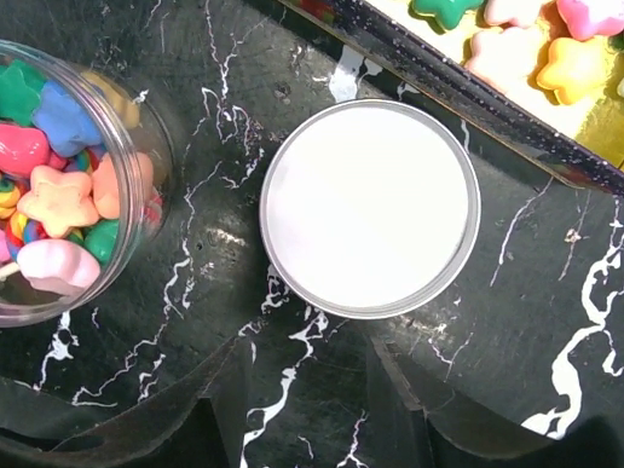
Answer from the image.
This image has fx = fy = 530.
Is the candies seen at (33, 185) positioned to the left or right of the gripper in this frame? Answer in a sentence.
That's left.
Where in the image can you see the white lid?
(370, 206)
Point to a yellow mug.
I don't see a yellow mug.
